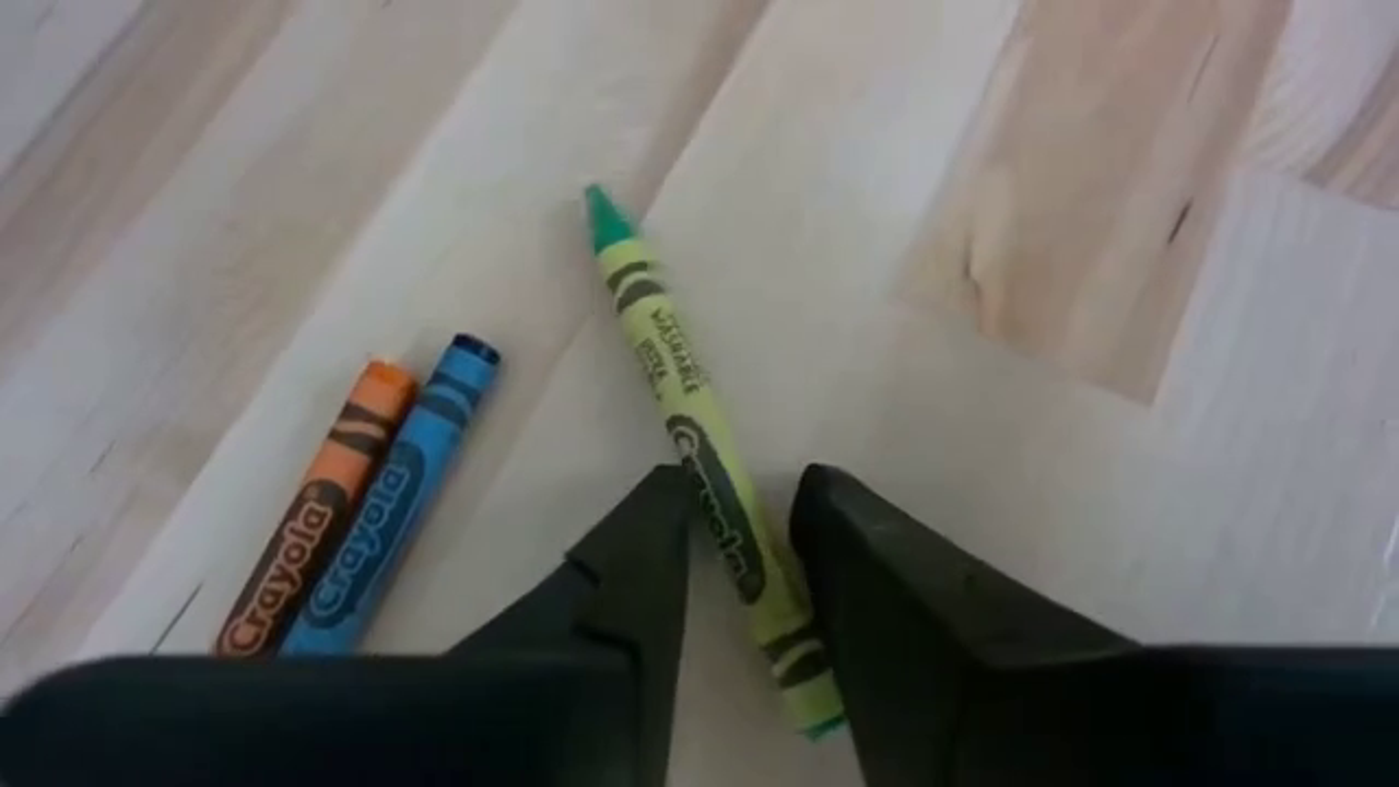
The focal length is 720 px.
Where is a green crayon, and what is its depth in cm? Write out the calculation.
Location: (704, 451)
Edge pixels: (598, 184), (829, 730)
Size in the image = sqrt((829 - 598)**2 + (730 - 184)**2) = 593 px
Actual size ~ 6.8 cm
Depth = focal length * actual size / size in the image = 720 * 6.8 / 593 = 8.3 cm
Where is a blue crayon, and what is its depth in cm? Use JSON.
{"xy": [390, 519], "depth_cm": 7.8}
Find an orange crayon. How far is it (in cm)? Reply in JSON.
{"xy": [320, 514], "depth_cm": 8.0}
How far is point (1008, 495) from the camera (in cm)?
7.8
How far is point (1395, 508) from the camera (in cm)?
7.5
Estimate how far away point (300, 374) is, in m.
0.088
